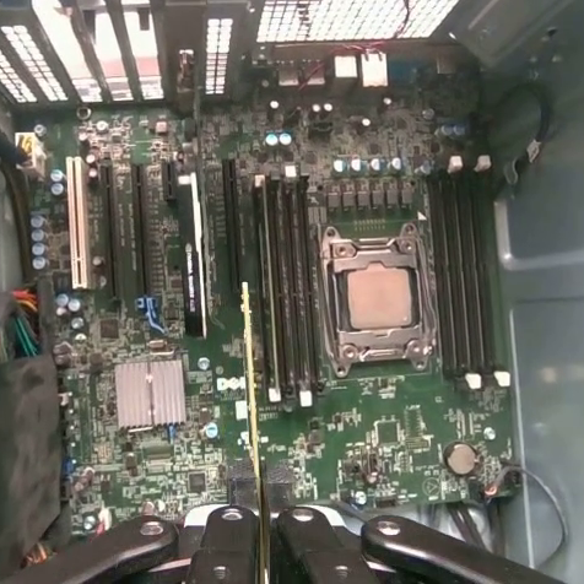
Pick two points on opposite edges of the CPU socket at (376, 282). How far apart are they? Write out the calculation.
True size ≈ 8.4 cm
Edges: (374, 238), (382, 360)
Size in pixels = √((382 - 374)² + (360 - 238)²) = 122 px
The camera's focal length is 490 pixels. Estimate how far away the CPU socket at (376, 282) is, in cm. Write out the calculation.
Depth = focal length · true size / size in pixels = 490 · 8.4 / 122 = 33.7 cm
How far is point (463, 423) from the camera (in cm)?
33.7
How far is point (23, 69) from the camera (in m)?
0.274
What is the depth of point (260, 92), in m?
0.336
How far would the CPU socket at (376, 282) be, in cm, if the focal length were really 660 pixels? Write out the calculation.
Depth = focal length · true size / size in pixels = 660 · 8.4 / 122 = 45.4 cm
